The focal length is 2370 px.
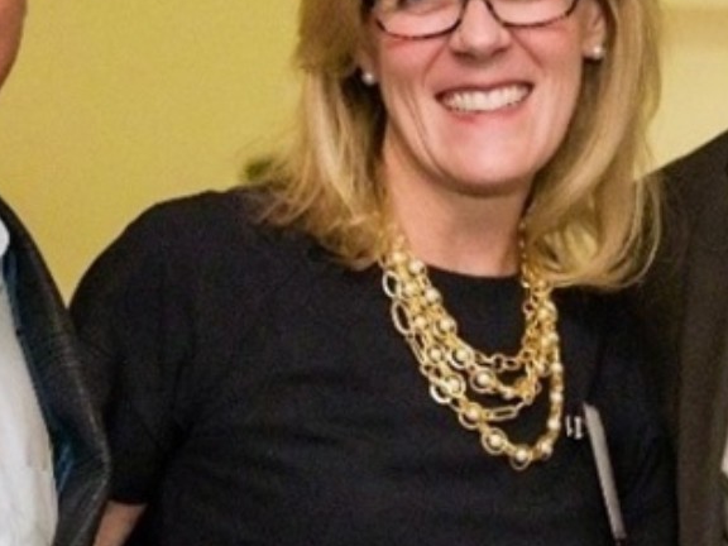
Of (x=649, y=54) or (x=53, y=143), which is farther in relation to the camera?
(x=53, y=143)

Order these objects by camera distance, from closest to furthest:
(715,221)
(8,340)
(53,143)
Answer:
(8,340)
(715,221)
(53,143)

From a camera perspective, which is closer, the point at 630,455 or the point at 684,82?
the point at 630,455

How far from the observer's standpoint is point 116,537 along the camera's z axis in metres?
2.26

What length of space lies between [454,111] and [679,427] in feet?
1.27

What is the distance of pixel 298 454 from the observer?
7.16 ft

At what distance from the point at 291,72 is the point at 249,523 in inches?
19.1

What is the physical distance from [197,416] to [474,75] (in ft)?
1.35

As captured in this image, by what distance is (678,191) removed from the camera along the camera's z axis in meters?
2.46

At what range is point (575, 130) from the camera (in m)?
2.39

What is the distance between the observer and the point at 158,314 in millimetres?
2233

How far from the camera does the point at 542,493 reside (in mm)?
2231

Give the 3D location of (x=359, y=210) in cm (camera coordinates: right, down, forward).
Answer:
(0, -6, 228)

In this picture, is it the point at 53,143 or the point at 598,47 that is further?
the point at 53,143

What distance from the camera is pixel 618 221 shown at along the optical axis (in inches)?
93.1

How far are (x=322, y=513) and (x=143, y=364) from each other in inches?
8.8

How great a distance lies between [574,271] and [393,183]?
20cm

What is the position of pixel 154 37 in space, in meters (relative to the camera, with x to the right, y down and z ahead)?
(-0.57, -0.65, 6.52)

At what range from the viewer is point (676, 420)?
7.70ft

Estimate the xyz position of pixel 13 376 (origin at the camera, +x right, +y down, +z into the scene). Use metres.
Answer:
(-0.29, 0.09, 1.98)

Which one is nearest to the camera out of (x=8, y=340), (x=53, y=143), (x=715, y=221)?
(x=8, y=340)

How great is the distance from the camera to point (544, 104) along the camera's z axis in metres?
2.26

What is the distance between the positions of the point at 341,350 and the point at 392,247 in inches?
4.7
